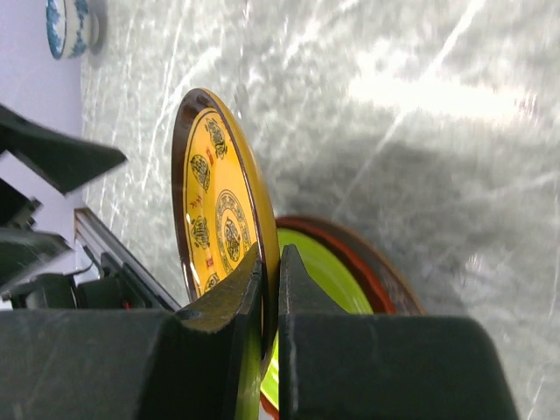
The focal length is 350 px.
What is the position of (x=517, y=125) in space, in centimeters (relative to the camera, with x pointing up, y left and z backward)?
(4.1, -11.4, -16.8)

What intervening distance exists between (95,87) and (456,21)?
1.998 feet

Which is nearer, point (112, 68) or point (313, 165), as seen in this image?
point (313, 165)

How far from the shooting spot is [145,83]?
45.8 cm

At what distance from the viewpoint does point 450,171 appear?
0.193 m

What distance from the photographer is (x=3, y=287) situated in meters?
0.205

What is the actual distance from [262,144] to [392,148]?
0.125 meters

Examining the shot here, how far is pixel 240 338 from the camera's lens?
2.39 inches

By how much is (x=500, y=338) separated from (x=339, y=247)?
98mm

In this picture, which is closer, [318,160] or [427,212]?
[427,212]

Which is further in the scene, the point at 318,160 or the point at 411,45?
the point at 318,160

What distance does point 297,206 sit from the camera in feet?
0.918

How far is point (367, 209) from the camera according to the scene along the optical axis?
0.767ft

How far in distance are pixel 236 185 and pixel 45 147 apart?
18.4cm

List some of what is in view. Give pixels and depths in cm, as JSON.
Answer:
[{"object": "lime green plate", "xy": [325, 272], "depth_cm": 20.5}, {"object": "gold-patterned plate", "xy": [214, 201], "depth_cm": 20.4}, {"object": "small blue-patterned bowl", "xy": [69, 24], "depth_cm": 51.3}]

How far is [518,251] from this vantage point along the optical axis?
0.567 ft

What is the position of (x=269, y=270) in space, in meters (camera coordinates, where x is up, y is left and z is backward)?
(-0.020, 0.005, -0.112)

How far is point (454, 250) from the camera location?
0.641ft
